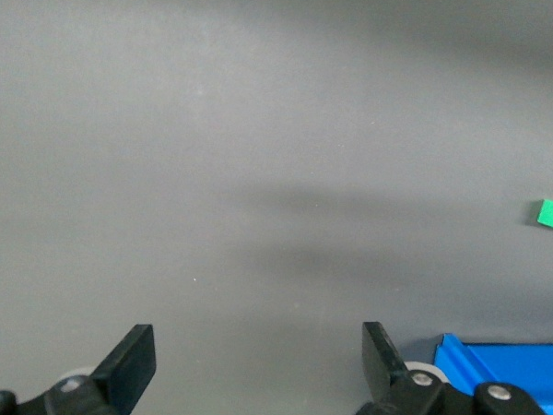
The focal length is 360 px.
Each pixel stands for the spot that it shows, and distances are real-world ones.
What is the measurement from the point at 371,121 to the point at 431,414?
1.434 feet

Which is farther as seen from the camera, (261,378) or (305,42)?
(261,378)

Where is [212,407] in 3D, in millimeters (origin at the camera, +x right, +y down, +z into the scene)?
(-107, 334, 592)

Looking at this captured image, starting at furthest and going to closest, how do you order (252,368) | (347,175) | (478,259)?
(252,368) > (478,259) > (347,175)

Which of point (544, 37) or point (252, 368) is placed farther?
point (252, 368)

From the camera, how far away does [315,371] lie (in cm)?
58.0

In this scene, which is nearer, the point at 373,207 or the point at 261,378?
the point at 373,207

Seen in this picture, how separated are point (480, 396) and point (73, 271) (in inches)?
21.98

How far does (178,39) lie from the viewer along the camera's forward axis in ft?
1.48

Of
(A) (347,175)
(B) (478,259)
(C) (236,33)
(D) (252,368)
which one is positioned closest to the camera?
(C) (236,33)

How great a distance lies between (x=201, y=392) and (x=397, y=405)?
576 mm

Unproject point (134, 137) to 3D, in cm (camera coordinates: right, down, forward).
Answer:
(-19.0, -9.3, 48.0)

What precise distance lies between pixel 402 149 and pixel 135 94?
1.201 feet

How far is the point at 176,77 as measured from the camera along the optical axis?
463 mm

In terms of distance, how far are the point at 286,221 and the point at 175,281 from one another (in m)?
0.19

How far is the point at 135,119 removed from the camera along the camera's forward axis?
0.47m

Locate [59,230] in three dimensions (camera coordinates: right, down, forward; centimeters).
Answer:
(-30.8, 3.2, 50.8)

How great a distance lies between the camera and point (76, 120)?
1.549 feet

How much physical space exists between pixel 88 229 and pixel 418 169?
476 mm

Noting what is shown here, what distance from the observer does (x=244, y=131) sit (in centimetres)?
48.2

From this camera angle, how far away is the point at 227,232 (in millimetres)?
517

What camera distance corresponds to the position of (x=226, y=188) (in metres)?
0.50

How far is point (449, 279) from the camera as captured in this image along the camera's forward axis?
1.792 feet
